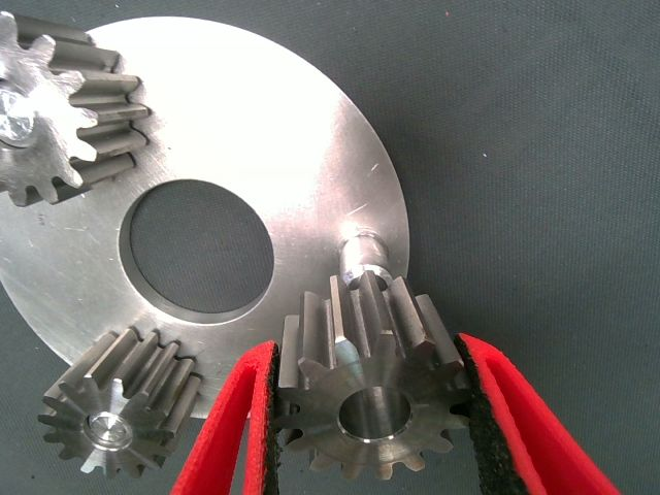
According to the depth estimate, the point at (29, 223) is 127mm from the camera.
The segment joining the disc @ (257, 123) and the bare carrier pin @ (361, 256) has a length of 49mm.
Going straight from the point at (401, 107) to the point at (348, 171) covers 24mm.
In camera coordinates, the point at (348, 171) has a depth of 121mm.
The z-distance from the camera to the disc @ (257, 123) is 115mm.
